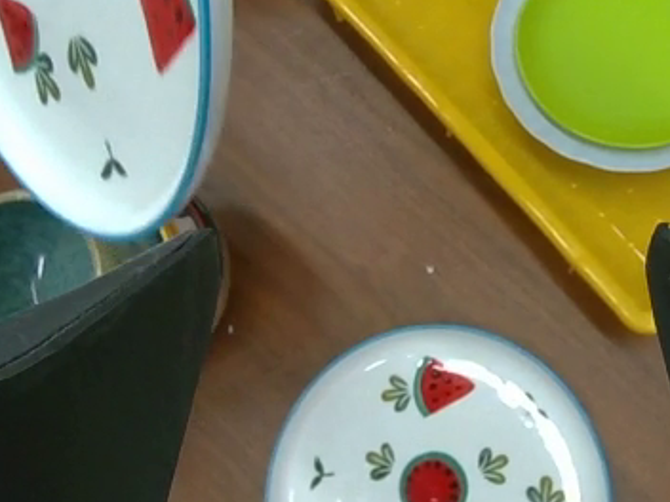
distance from fingertips to the small watermelon plate near (436, 485)? No need to be exact. Don't guess: give "absent" if it isn't shown.
36 centimetres

